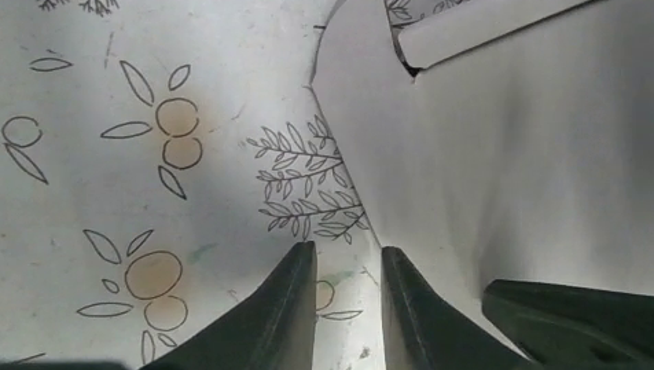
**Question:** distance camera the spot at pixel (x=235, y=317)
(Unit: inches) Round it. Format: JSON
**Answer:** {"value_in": 4}

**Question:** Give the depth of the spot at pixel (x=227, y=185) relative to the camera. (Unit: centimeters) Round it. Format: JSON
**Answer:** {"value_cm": 14}

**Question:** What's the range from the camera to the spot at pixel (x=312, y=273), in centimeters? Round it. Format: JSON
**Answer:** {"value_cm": 14}

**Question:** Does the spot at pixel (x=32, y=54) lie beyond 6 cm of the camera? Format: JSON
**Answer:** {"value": true}

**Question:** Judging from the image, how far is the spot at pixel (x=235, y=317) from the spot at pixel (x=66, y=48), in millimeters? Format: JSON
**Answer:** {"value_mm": 69}

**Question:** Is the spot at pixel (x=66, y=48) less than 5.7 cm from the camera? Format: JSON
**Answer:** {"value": false}

